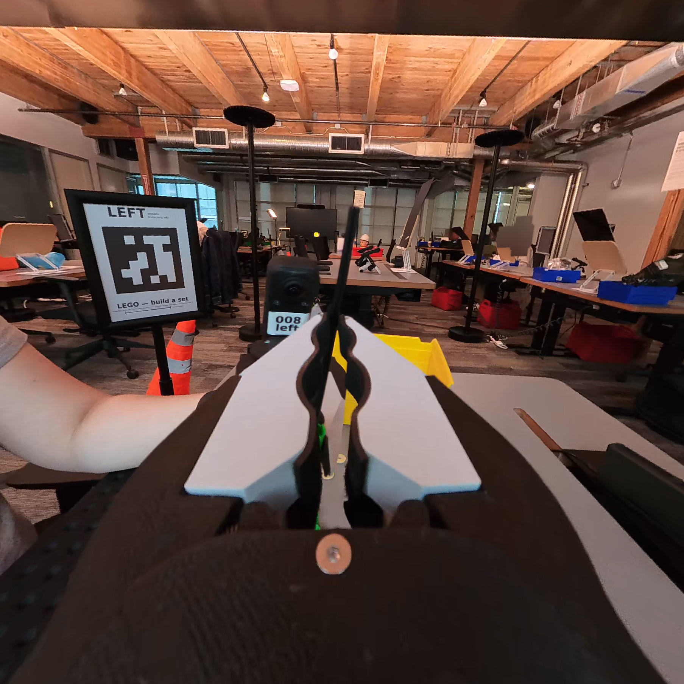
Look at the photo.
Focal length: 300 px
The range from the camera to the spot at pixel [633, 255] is 4.85 m.
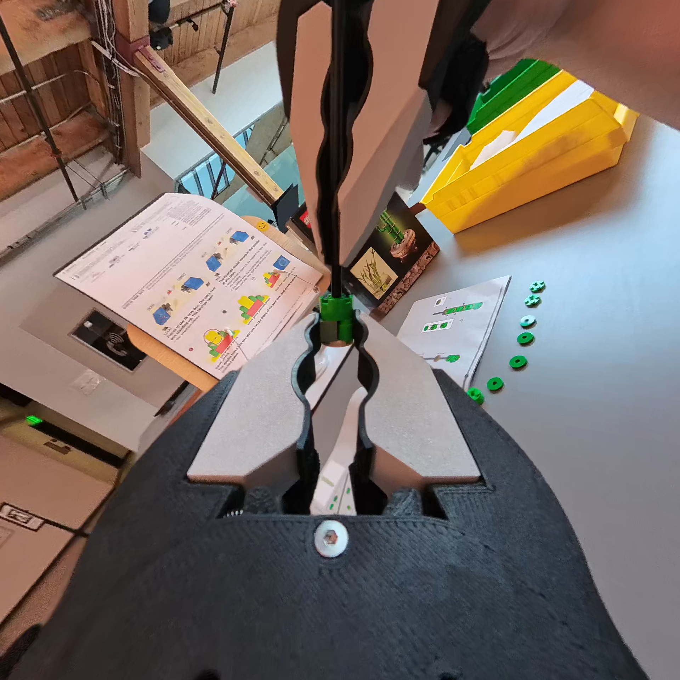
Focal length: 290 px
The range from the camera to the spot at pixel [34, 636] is 1.77 m.
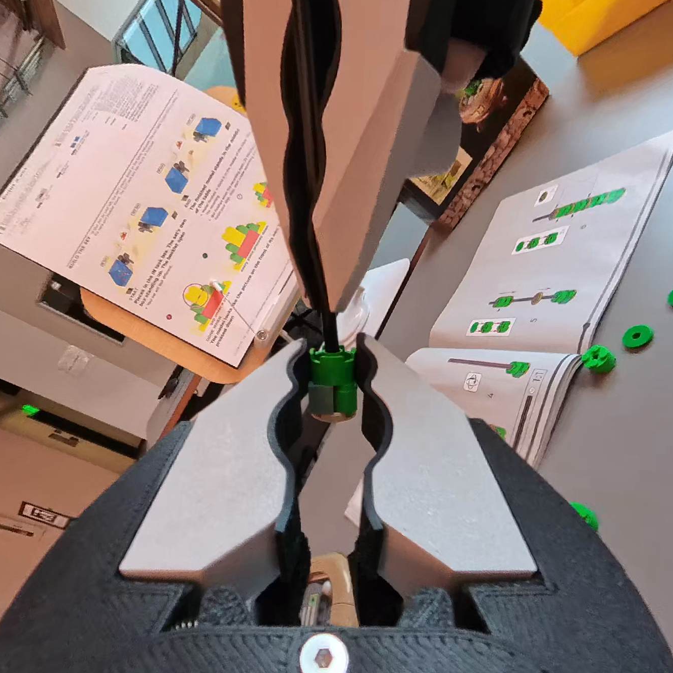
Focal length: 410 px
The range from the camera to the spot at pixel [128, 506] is 0.07 m.
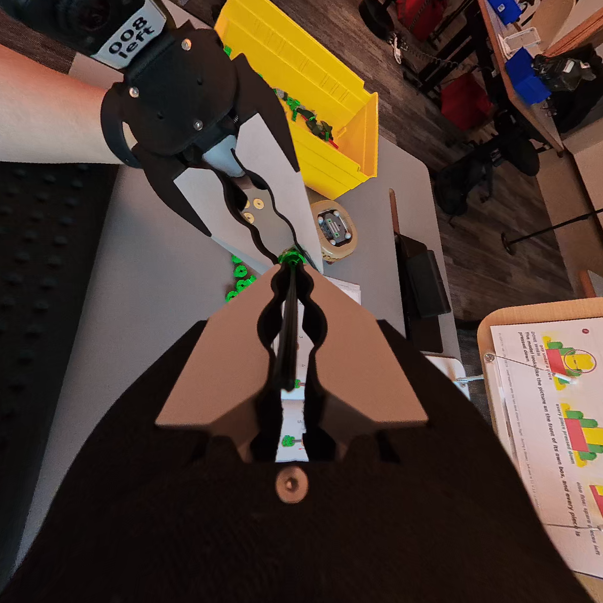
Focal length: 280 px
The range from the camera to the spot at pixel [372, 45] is 2.35 m.
